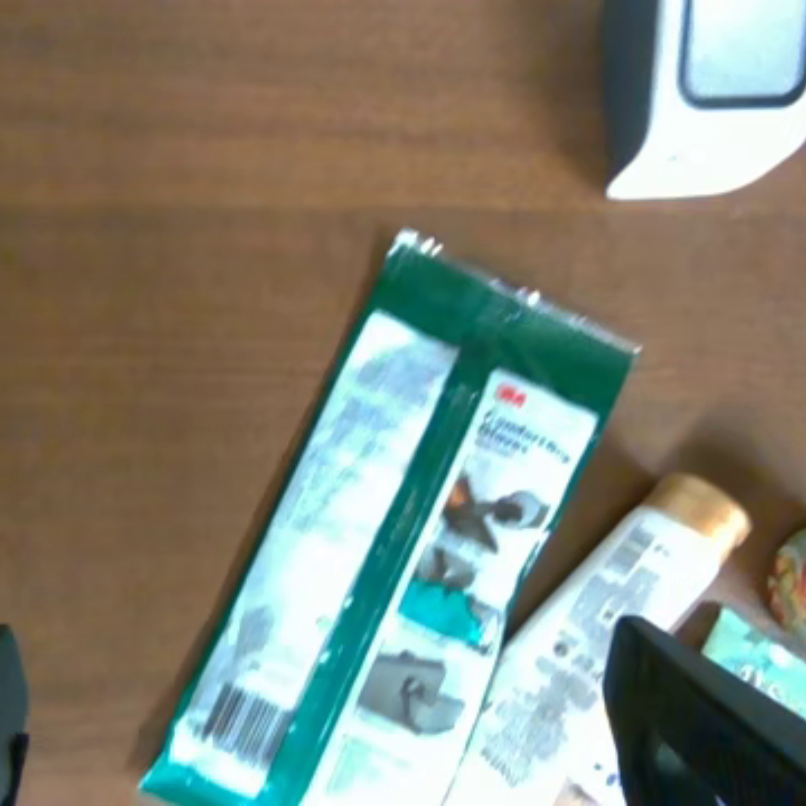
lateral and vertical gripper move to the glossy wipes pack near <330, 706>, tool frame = Right 0.5 centimetres, down 21.3 centimetres.
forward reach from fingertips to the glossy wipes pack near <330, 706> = 17.9 centimetres.
